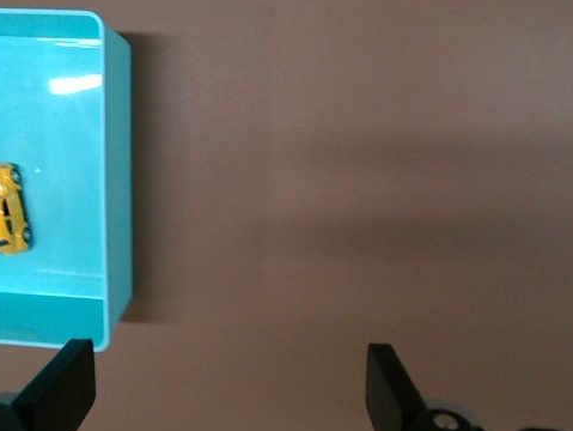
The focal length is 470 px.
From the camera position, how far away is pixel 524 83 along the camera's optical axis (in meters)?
0.496

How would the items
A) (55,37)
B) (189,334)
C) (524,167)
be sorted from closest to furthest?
(55,37) < (524,167) < (189,334)

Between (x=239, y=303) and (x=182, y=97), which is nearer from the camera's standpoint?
(x=182, y=97)

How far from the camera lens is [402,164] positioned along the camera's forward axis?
20.30 inches

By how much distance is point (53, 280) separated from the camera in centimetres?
54.9

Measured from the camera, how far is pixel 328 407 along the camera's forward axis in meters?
0.583

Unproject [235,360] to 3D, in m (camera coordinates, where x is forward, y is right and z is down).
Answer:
(0.570, -0.063, 0.177)

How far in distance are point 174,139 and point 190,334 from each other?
235 millimetres

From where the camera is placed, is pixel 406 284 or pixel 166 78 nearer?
pixel 166 78

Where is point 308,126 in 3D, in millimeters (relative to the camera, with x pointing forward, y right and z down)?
(506, 23, -98)

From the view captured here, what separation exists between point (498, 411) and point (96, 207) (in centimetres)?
53.9

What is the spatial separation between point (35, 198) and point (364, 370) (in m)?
0.442

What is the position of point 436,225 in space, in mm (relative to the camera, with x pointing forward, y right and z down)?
(531, 167, 11)

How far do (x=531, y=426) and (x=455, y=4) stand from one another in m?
0.502

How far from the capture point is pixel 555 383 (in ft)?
1.884

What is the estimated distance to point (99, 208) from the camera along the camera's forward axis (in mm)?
528

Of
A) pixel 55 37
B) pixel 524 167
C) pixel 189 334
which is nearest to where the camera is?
pixel 55 37

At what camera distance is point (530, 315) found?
0.555 m

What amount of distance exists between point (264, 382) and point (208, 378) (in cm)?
6.9

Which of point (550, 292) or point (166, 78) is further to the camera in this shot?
point (550, 292)

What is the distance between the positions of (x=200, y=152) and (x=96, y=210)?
14.1 cm

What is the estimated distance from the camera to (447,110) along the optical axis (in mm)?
502

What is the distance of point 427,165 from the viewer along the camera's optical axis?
1.693 feet
